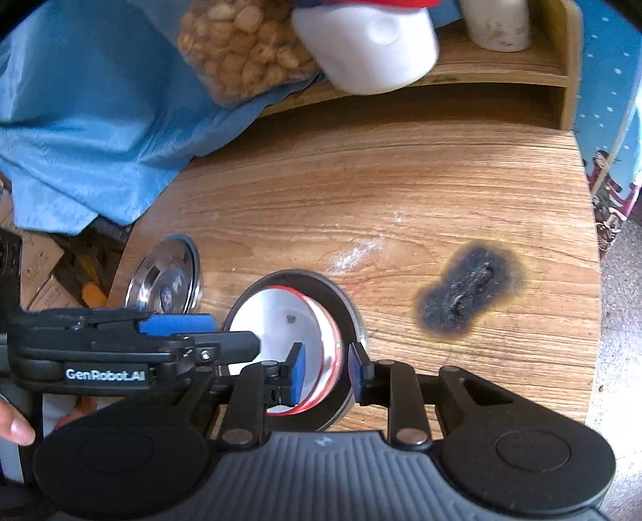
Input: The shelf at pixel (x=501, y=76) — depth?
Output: I'd say 17.8 centimetres.
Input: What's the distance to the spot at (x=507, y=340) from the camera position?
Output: Somewhere near 17.8 centimetres.
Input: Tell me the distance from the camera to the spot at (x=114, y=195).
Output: I'd estimate 45.5 centimetres.
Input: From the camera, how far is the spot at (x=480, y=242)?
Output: I'd estimate 21.2 centimetres.
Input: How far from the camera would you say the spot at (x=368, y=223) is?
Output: I'd estimate 26.6 centimetres.
